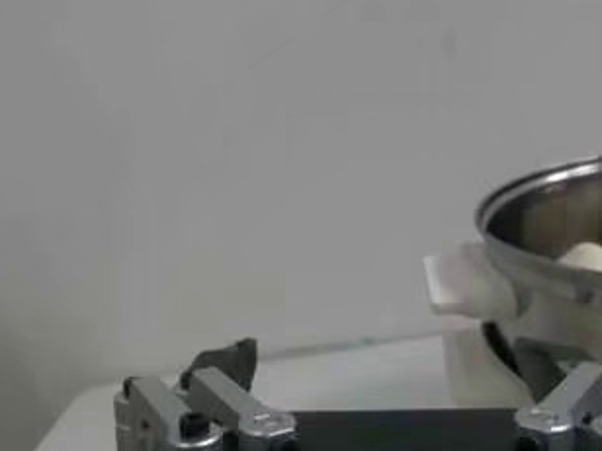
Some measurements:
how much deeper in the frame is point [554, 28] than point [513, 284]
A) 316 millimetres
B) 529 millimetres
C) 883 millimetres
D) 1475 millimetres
A) 316 millimetres
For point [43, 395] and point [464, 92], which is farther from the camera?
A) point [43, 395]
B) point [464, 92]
A) point [43, 395]
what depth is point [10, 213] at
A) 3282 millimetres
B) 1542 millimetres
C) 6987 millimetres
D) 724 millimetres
D) 724 millimetres
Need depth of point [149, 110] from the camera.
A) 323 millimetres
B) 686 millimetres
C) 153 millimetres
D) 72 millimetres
B) 686 millimetres
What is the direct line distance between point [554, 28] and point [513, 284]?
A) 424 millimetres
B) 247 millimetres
A) 424 millimetres
